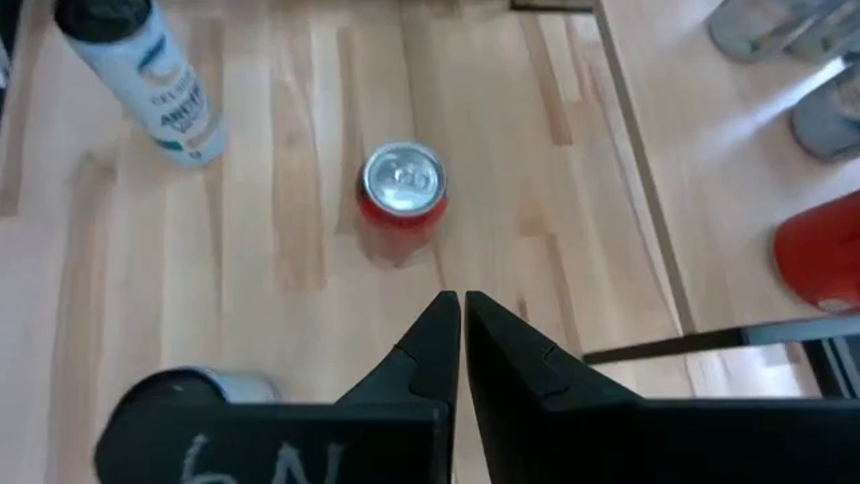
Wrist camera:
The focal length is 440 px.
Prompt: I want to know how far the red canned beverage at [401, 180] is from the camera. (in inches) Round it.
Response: Roughly 11 inches.

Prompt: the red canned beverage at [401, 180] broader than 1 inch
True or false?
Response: True.

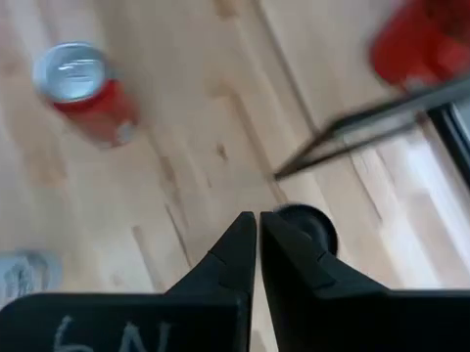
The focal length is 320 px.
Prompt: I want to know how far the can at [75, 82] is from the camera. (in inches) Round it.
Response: Roughly 10 inches.

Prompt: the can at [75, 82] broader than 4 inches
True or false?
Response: False.

